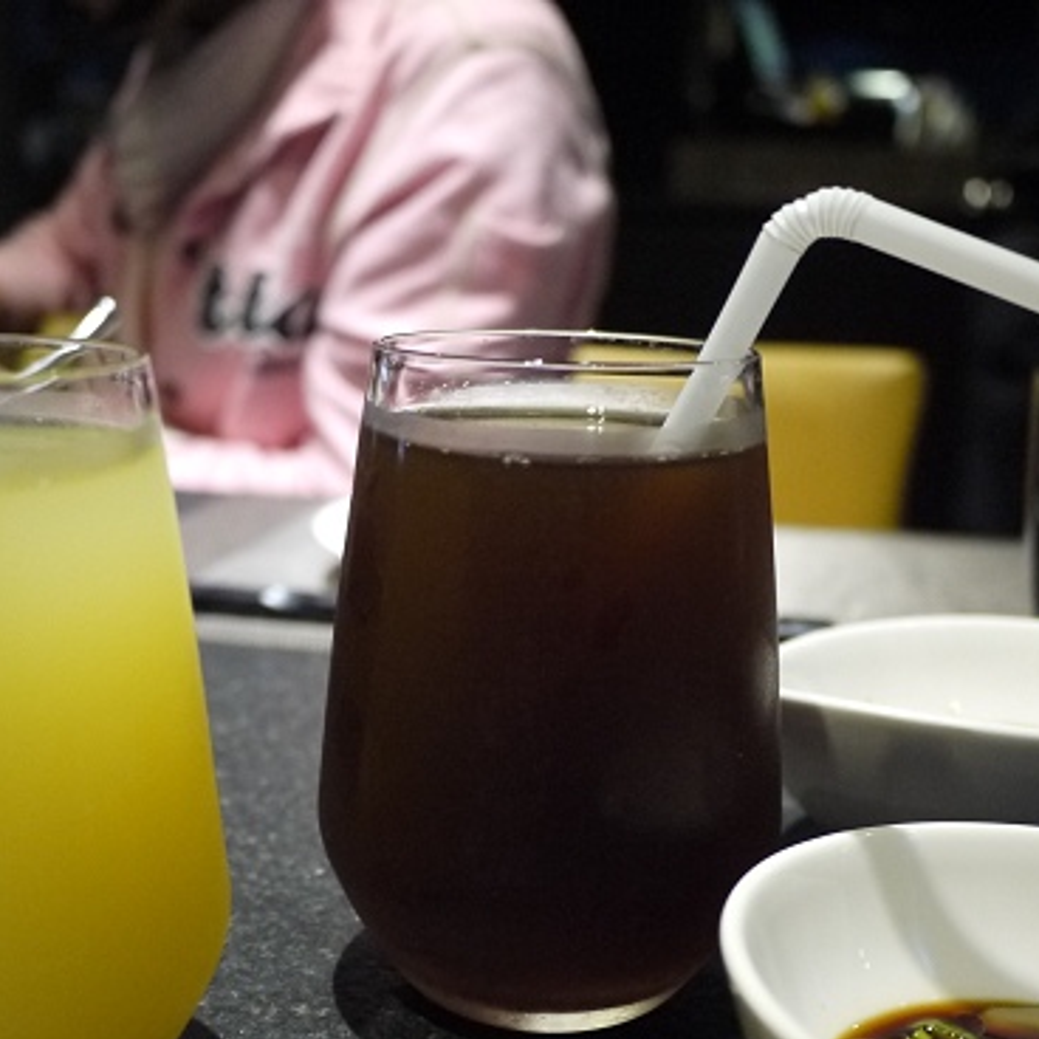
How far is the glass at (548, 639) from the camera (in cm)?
25.3
